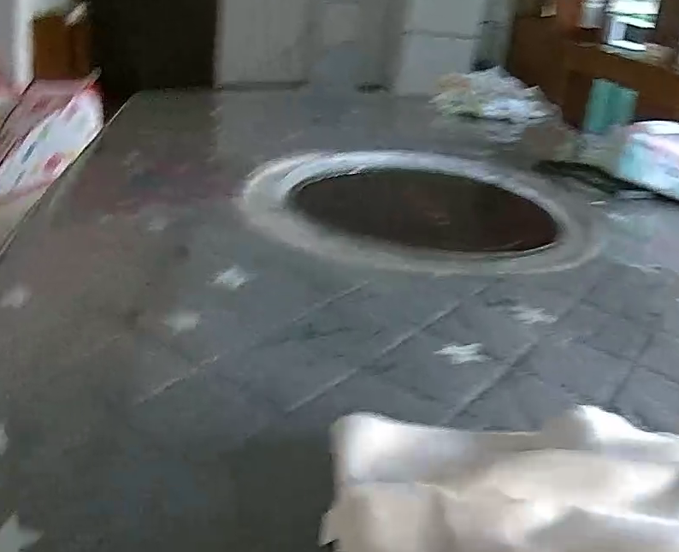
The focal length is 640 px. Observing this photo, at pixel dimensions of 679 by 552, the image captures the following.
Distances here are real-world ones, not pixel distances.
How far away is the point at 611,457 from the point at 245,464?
0.14 m

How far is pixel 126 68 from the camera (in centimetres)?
416.7

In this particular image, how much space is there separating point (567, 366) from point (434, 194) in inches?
11.27

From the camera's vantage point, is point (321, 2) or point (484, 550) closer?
point (484, 550)

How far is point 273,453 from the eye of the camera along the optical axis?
0.805ft

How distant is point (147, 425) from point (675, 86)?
73.00 inches

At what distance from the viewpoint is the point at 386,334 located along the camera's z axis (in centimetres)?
33.3

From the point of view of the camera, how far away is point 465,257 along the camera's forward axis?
0.44 m

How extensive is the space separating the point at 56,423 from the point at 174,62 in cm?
439.7

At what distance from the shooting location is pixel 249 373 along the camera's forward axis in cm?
29.5

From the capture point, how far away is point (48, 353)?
305 millimetres

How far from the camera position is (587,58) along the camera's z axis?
6.809ft

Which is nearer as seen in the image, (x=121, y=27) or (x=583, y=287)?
(x=583, y=287)

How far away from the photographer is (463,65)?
4.03 meters

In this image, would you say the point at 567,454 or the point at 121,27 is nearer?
the point at 567,454

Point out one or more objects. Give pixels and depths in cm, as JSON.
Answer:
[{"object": "crumpled white cloth garment", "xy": [566, 493], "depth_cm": 19.4}, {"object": "grey star-patterned table", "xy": [156, 365], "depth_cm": 29.9}]

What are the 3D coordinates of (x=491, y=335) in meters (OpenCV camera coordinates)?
(0.083, 0.031, 0.340)

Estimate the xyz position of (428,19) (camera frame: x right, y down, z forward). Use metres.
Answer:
(0.507, -1.685, 3.864)
